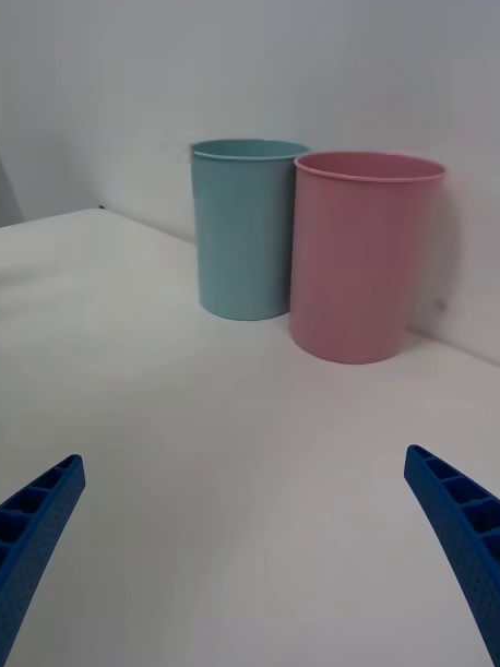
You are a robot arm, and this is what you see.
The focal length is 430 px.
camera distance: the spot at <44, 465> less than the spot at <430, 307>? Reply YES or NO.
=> YES
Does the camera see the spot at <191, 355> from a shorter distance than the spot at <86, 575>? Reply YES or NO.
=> NO
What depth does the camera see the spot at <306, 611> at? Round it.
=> 28 cm
